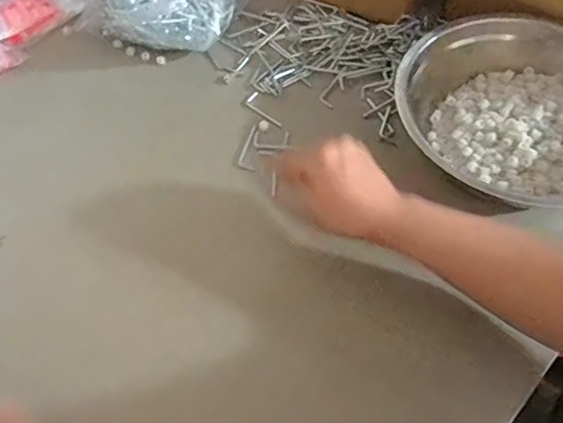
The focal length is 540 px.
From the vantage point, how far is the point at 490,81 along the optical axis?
1.963 feet

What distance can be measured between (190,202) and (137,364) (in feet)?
0.59

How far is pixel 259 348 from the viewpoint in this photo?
0.50 meters

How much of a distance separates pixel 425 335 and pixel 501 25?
0.35 metres

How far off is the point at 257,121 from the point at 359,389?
1.006 feet

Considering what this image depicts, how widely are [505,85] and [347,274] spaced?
0.28 metres

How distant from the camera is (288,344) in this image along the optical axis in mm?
502

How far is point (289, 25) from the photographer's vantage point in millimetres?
696

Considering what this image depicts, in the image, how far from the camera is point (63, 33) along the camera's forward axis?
0.70 metres

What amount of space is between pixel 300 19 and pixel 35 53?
34.5 centimetres

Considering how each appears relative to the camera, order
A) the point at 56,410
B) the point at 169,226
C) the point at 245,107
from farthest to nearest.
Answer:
the point at 245,107
the point at 169,226
the point at 56,410

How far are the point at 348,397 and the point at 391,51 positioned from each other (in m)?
0.40

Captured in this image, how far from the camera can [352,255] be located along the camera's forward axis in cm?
51.9

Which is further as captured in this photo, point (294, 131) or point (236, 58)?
point (236, 58)

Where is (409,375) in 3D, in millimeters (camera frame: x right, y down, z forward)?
(113, 145, 489)

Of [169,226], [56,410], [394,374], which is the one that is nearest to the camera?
[56,410]

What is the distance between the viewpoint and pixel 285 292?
0.51 m

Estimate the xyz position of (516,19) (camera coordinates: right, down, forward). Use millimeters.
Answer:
(254, -208, 580)

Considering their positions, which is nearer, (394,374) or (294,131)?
(394,374)

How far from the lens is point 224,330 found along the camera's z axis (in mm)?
497

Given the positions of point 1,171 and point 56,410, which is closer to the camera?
point 56,410

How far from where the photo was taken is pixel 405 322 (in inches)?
19.65

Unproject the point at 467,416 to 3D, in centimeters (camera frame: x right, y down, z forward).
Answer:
(15.7, 17.3, 47.1)
